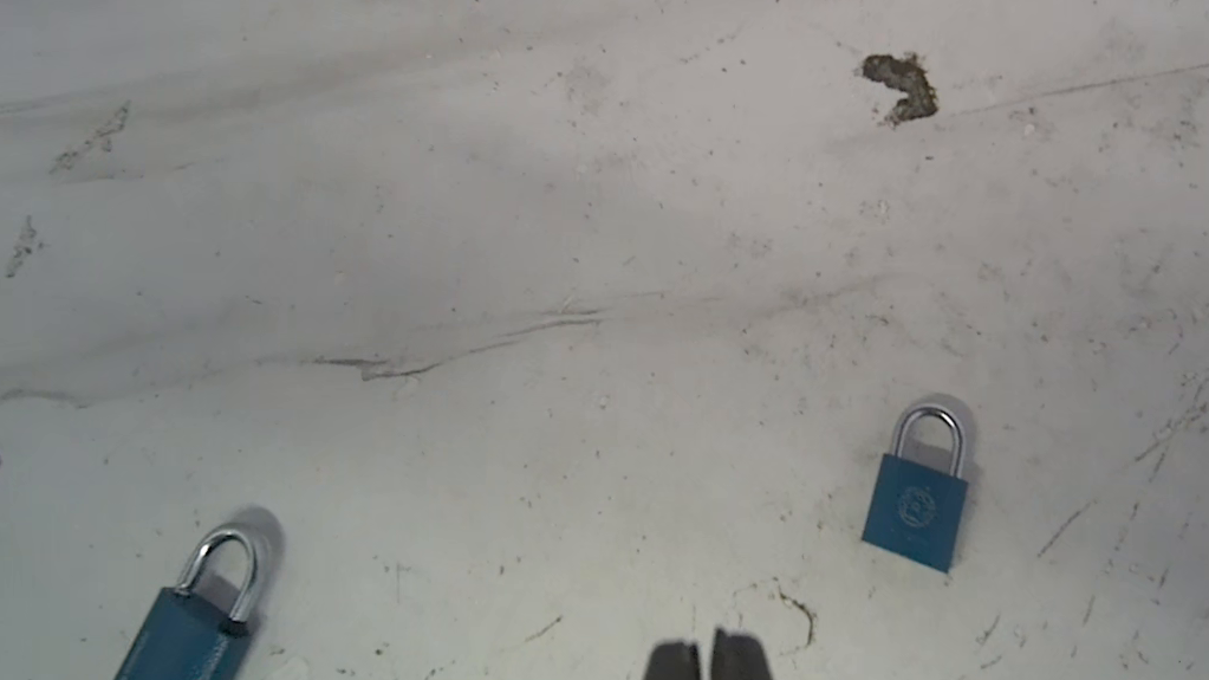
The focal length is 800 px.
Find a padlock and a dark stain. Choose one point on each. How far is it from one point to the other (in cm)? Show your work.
Padlock: at (188, 649), depth: about 26.1 cm
Dark stain: at (897, 73), depth: about 28.4 cm
Difference in the image plane: about 29.9 cm
Depth difference = 28.4 - 26.1 = 2.3 cm
Straight-line distance = sqrt(difference in the image plane^2 + depth difference^2) = sqrt(29.9^2 + 2.3^2) = 30.0 cm
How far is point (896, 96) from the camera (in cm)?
28.1
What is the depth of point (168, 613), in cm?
26.7
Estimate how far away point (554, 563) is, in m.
0.254
